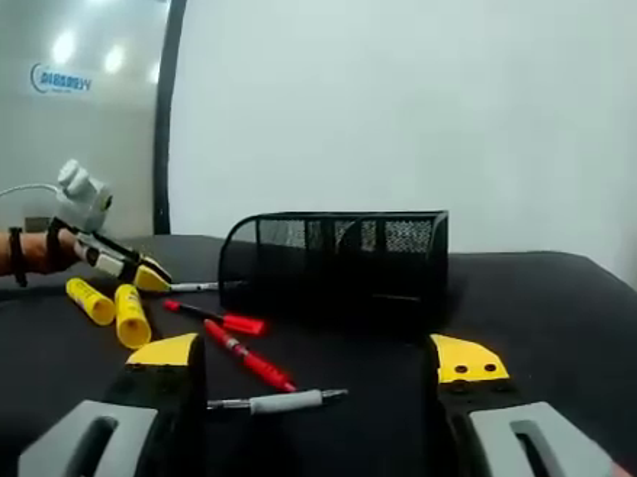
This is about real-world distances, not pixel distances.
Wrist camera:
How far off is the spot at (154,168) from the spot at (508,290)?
roughly 115.7 centimeters
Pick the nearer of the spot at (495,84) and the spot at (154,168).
The spot at (495,84) is closest.
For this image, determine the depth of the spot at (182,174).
Roughly 100.3 centimeters.
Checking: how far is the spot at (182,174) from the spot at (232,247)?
Looks like 80.3 centimeters.
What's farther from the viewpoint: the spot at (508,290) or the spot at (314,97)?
The spot at (314,97) is more distant.
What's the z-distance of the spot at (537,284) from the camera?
Estimated at 32.1 centimeters.
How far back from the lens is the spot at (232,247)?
Around 33.9 centimeters.
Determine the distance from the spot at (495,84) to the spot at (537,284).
I get 40.4 centimeters.
